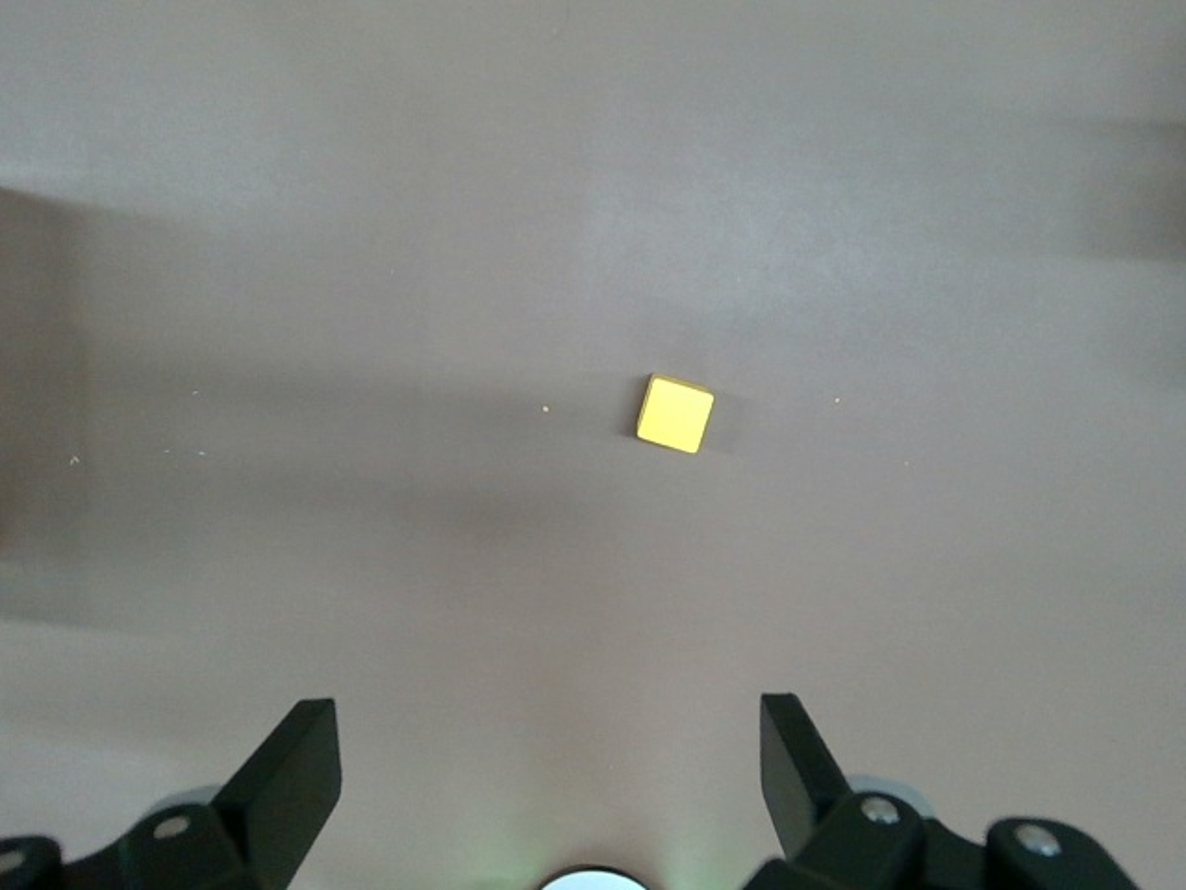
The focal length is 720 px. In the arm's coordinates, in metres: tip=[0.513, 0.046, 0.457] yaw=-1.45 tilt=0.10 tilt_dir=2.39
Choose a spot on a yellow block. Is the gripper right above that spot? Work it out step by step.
Yellow block: pixel (673, 418)
Spot straight below the gripper: (621, 420)
Error right in the image ≈ 0.043 m
Error up in the image ≈ 0.008 m
Image right, in the arm's axes = (cos(yaw), sin(yaw)) = (cos(-1.45), sin(-1.45)) = (0.121, -0.993)
Image up, in the arm's axes = (-sin(yaw), cos(yaw)) = (0.993, 0.121)
Move = error right × image right + error up × image up = 0.043 × (0.121, -0.993) + 0.008 × (0.993, 0.121) = (0.013, -0.042) m
New position = tip + move = (0.513, 0.046) + (0.013, -0.042) = (0.526, 0.004) m
Distance to move = √(0.013² + (-0.042)²) = 0.044 m
Lined up (within 0.02 m)? 0.044 ≥ 0.02, so no
